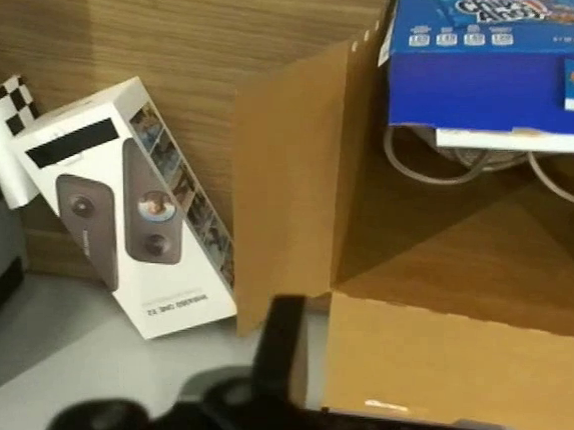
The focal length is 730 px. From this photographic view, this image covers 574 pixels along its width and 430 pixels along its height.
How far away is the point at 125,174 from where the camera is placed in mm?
647

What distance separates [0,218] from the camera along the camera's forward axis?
2.359 ft

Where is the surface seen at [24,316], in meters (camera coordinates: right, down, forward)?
(-0.260, 0.102, 0.768)

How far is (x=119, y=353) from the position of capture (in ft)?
2.404

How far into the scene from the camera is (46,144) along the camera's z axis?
64.5 centimetres

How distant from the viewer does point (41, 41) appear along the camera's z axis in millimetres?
665

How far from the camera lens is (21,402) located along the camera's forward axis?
2.234 feet

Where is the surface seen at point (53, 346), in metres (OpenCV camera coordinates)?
(-0.223, 0.127, 0.737)

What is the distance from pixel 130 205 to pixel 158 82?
0.365 ft

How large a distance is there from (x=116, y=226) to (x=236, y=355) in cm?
17.4

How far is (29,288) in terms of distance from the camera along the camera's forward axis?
0.800 meters

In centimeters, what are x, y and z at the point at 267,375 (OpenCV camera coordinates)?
(-0.3, 2.7, 12.4)

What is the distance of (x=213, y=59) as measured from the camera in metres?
0.643

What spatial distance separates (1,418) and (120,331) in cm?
13.6

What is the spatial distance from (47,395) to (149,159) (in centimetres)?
23.7

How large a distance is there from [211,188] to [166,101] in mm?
93

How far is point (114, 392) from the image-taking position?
693 millimetres

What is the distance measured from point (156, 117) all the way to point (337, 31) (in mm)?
180
